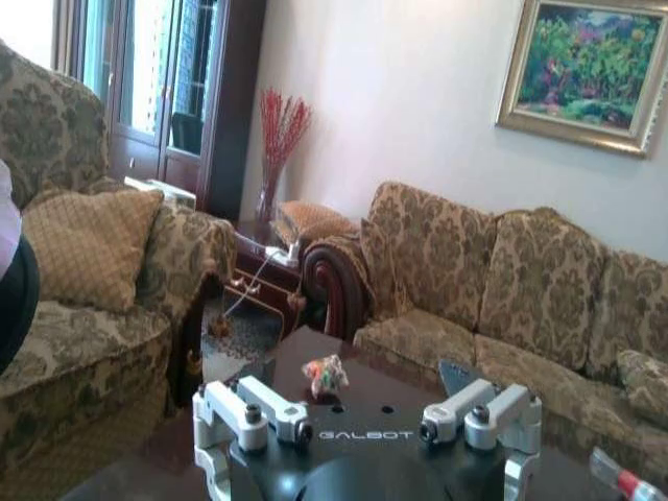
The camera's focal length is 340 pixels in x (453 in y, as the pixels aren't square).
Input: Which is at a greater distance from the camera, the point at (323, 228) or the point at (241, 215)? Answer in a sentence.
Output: It's the point at (241, 215).
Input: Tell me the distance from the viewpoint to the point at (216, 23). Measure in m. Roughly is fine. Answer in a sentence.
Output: The depth is 2.3 m.
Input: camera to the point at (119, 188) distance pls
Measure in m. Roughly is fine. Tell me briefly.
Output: Estimated at 1.4 m.
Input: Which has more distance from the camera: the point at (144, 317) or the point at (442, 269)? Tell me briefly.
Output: the point at (442, 269)
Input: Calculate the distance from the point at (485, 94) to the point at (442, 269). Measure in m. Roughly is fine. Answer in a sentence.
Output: It comes to 0.9 m.
